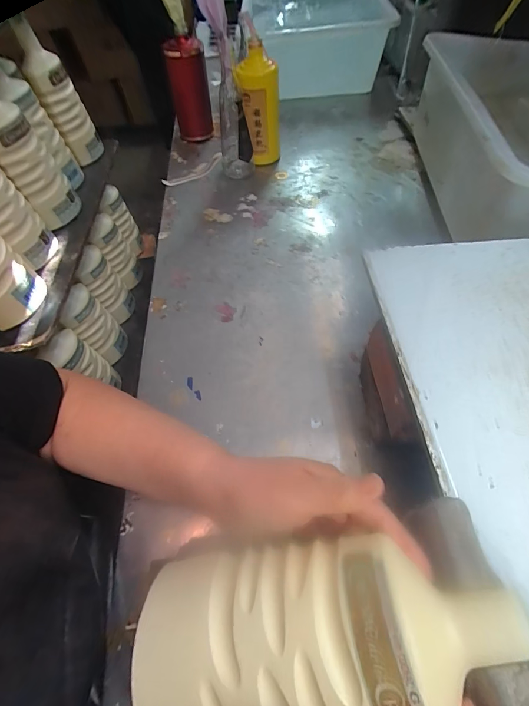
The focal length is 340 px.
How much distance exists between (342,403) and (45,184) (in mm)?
584

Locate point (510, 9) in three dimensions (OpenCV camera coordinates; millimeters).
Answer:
(343, -479, 480)

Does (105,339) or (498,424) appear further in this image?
(105,339)

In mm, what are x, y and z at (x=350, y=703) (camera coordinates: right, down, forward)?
(40, 165, 158)

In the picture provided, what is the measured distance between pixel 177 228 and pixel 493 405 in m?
0.58

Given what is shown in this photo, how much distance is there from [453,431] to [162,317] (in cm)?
40.6

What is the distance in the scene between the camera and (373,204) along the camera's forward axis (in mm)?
648

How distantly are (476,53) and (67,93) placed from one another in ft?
2.27

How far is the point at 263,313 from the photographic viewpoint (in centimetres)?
51.5

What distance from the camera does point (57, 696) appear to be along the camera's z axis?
20.4 cm

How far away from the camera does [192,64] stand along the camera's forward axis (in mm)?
617

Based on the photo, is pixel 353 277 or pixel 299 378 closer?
pixel 299 378

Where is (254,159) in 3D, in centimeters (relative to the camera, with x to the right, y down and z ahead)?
(-2.1, -41.0, 71.5)

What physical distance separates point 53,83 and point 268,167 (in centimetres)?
40.7

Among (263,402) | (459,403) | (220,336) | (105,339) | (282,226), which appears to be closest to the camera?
(459,403)

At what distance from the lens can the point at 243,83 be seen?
600mm

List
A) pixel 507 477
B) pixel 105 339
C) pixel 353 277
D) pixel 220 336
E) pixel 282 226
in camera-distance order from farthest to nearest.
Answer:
pixel 105 339 → pixel 282 226 → pixel 353 277 → pixel 220 336 → pixel 507 477

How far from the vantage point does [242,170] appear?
691 millimetres

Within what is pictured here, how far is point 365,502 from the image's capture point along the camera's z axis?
204 mm

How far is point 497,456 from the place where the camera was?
10.04 inches

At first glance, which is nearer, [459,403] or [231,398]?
[459,403]

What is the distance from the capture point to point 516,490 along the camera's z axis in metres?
0.24

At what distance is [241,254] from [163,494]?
418 mm
